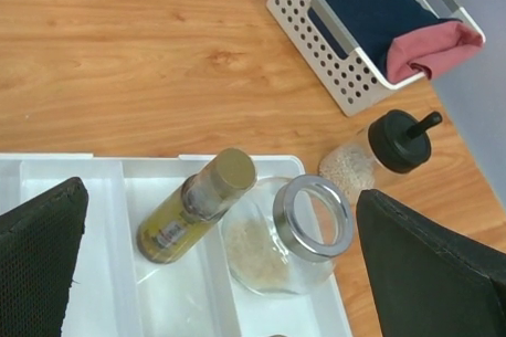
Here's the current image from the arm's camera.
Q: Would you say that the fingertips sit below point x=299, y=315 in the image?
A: no
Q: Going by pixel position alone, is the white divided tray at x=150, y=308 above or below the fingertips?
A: below
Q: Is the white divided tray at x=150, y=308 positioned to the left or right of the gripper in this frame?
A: left
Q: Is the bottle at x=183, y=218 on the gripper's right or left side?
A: left
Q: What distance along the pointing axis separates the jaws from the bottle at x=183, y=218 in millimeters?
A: 89 mm
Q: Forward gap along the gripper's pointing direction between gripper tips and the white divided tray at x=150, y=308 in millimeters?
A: 57 mm
